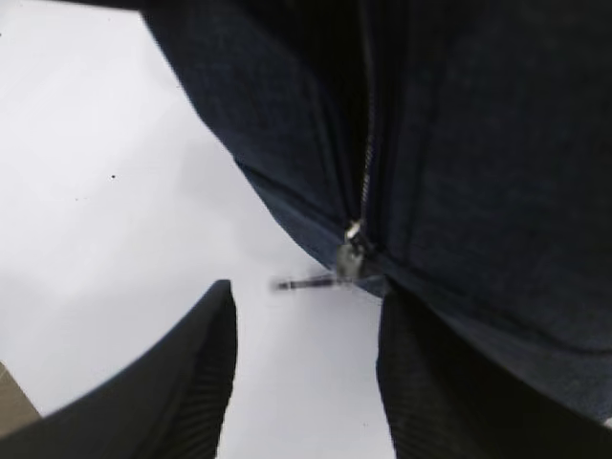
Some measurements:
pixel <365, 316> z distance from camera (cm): 20
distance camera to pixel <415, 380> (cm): 9
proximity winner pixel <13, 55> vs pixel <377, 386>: pixel <377, 386>
